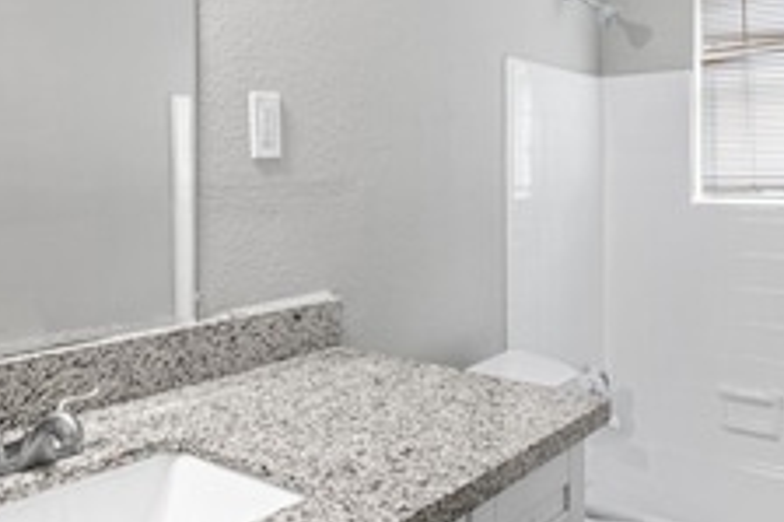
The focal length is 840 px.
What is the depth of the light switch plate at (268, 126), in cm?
158.0
